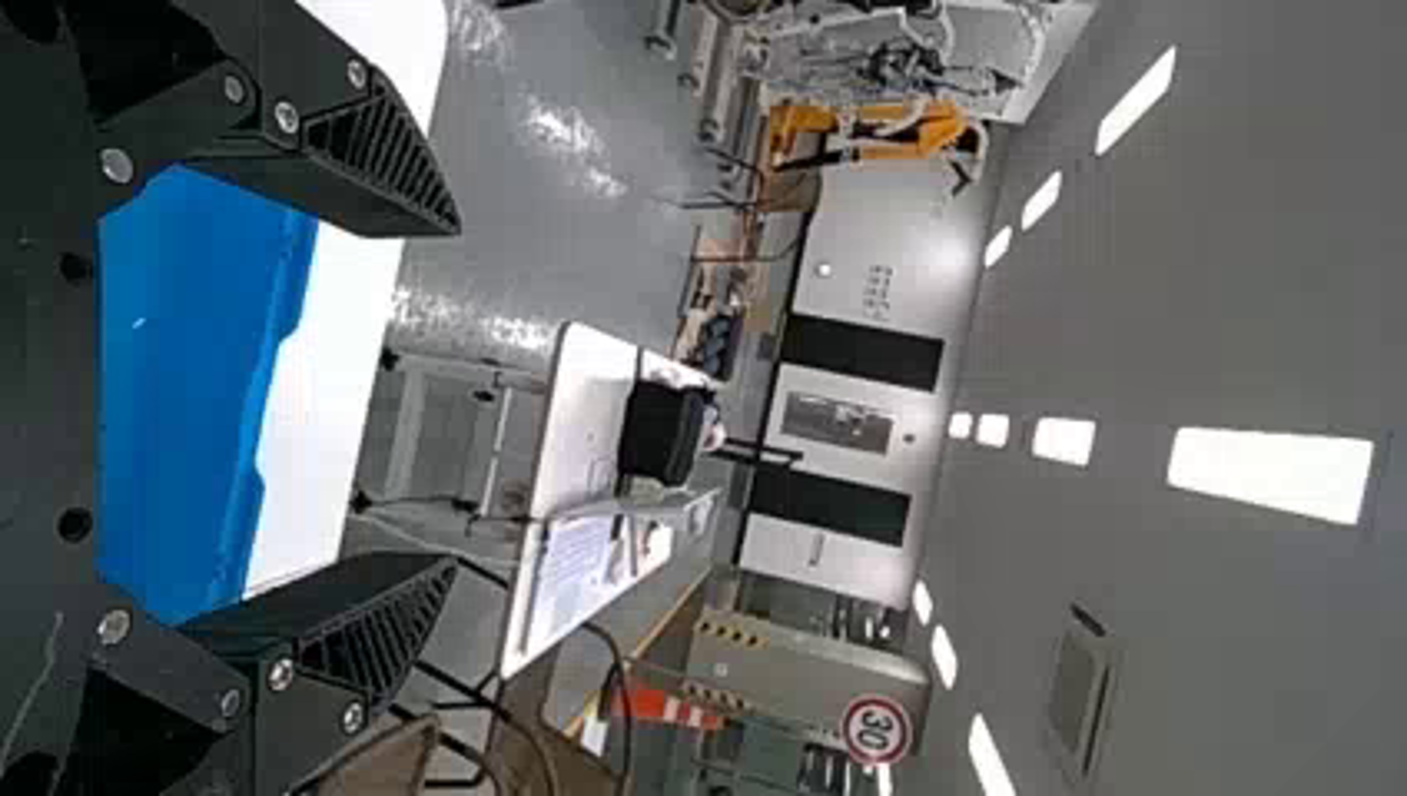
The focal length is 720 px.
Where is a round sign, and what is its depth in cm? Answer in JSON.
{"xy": [877, 724], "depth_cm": 487.9}
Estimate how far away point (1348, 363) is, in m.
2.356
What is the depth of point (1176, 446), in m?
3.347
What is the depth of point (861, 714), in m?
4.894
